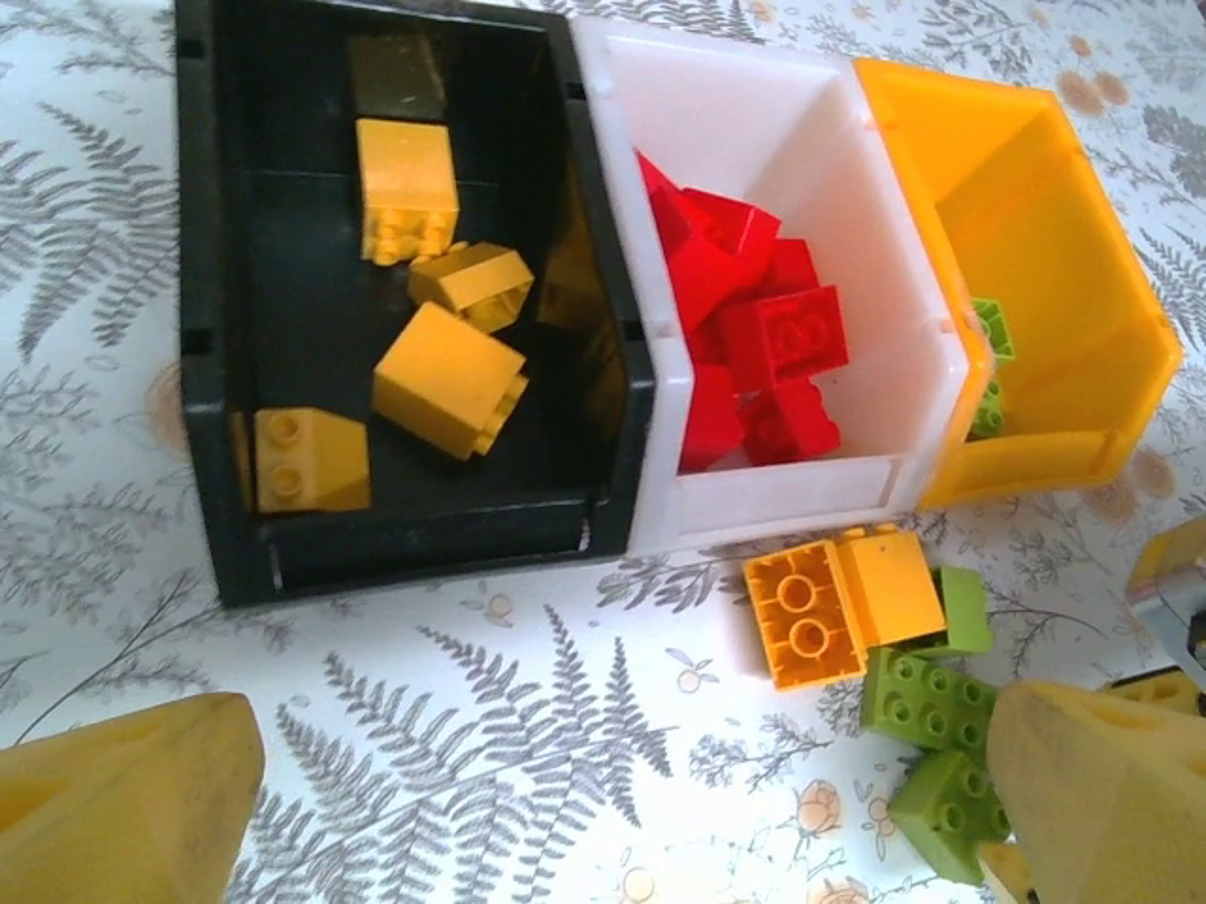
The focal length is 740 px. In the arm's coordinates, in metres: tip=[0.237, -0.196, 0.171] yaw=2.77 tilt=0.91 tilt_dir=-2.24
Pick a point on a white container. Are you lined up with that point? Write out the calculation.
White container: at (767, 127)
Where the gripper would land if lowered vertically: (445, 749)
Error right in the picture ≈ 0.107 m
Error up in the picture ≈ 0.241 m
Picture right, in the arm's axes = (cos(yaw), sin(yaw)) = (cos(2.77), sin(2.77)) = (-0.932, 0.363)
Picture up, in the arm's axes = (-sin(yaw), cos(yaw)) = (-0.363, -0.932)
Move = error right · picture right + error up · picture up = 0.107 · (-0.932, 0.363) + 0.241 · (-0.363, -0.932) = (-0.187, -0.186) m
New position = tip + move = (0.237, -0.196) + (-0.187, -0.186) = (0.050, -0.382) m
Length of the move = √((-0.187)² + (-0.186)²) = 0.264 m
Lined up (within 0.02 m)? 0.264 ≥ 0.02, so no
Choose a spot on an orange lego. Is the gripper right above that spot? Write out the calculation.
Orange lego: at (407, 179)
Where the gripper would land if lowered vertically: (445, 749)
Error right in the picture ≈ -0.033 m
Error up in the picture ≈ 0.185 m
Picture right, in the arm's axes = (cos(yaw), sin(yaw)) = (cos(2.77), sin(2.77)) = (-0.932, 0.363)
Picture up, in the arm's axes = (-sin(yaw), cos(yaw)) = (-0.363, -0.932)
Move = error right · picture right + error up · picture up = -0.033 · (-0.932, 0.363) + 0.185 · (-0.363, -0.932) = (-0.036, -0.184) m
New position = tip + move = (0.237, -0.196) + (-0.036, -0.184) = (0.201, -0.380) m
Length of the move = √((-0.036)² + (-0.184)²) = 0.187 m
Lined up (within 0.02 m)? 0.187 ≥ 0.02, so no
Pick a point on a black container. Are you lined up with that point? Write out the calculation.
Black container: at (291, 319)
Where the gripper would land if lowered vertically: (445, 749)
Error right in the picture ≈ -0.066 m
Error up in the picture ≈ 0.141 m
Picture right, in the arm's axes = (cos(yaw), sin(yaw)) = (cos(2.77), sin(2.77)) = (-0.932, 0.363)
Picture up, in the arm's axes = (-sin(yaw), cos(yaw)) = (-0.363, -0.932)
Move = error right · picture right + error up · picture up = -0.066 · (-0.932, 0.363) + 0.141 · (-0.363, -0.932) = (0.010, -0.155) m
New position = tip + move = (0.237, -0.196) + (0.010, -0.155) = (0.247, -0.351) m
Length of the move = √(0.010² + (-0.155)²) = 0.155 m
Lined up (within 0.02 m)? 0.155 ≥ 0.02, so no
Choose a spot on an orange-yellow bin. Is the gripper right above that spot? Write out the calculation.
Orange-yellow bin: at (1020, 226)
Where the gripper would land if lowered vertically: (445, 749)
Error right in the picture ≈ 0.248 m
Error up in the picture ≈ 0.233 m
Picture right, in the arm's axes = (cos(yaw), sin(yaw)) = (cos(2.77), sin(2.77)) = (-0.932, 0.363)
Picture up, in the arm's axes = (-sin(yaw), cos(yaw)) = (-0.363, -0.932)
Move = error right · picture right + error up · picture up = 0.248 · (-0.932, 0.363) + 0.233 · (-0.363, -0.932) = (-0.316, -0.127) m
New position = tip + move = (0.237, -0.196) + (-0.316, -0.127) = (-0.079, -0.323) m
Length of the move = √((-0.316)² + (-0.127)²) = 0.341 m
Lined up (within 0.02 m)? 0.341 ≥ 0.02, so no
